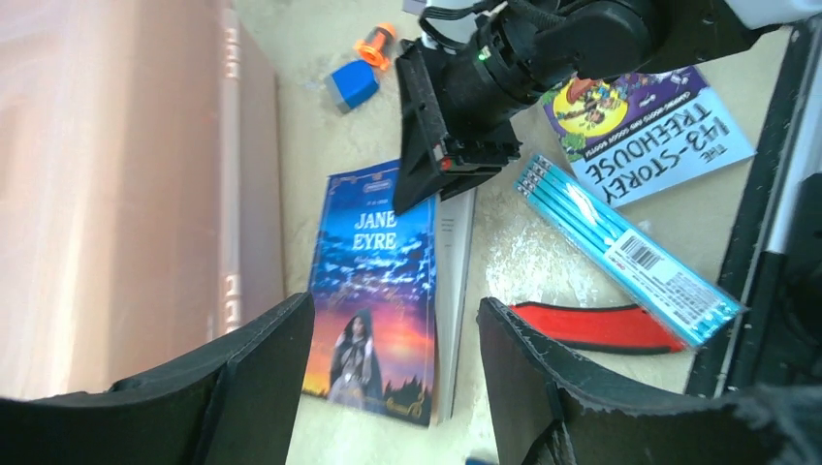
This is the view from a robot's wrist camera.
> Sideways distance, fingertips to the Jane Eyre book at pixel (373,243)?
3.0 centimeters left
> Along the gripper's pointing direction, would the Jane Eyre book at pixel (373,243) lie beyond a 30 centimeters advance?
no
